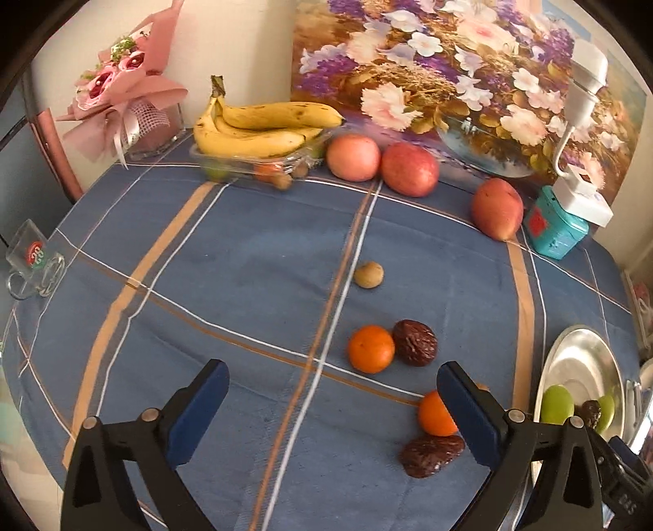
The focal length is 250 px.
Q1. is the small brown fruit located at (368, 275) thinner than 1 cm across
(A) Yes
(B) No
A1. B

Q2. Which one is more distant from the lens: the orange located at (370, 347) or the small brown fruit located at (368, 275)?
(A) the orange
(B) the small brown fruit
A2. B

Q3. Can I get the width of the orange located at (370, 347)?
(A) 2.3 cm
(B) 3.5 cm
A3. B

